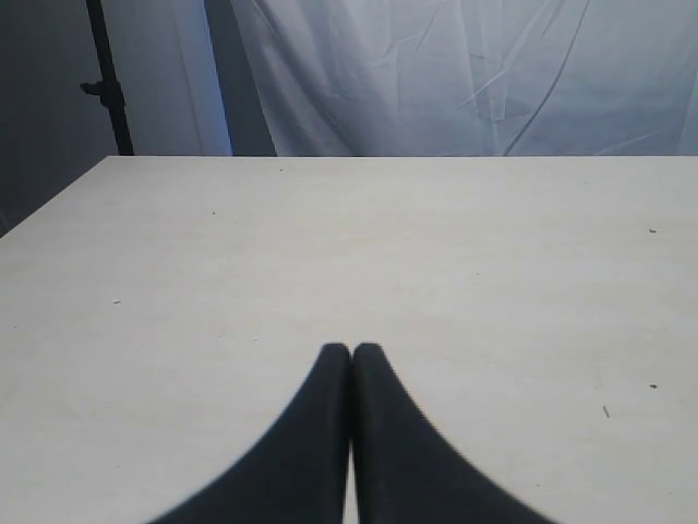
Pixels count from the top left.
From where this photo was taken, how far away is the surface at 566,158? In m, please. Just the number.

0.628

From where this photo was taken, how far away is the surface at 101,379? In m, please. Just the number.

0.355

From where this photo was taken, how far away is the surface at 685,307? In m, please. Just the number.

0.396

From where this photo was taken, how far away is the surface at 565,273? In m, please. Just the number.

0.436

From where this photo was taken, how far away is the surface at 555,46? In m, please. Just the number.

0.707

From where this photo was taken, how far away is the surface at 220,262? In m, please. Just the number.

0.465

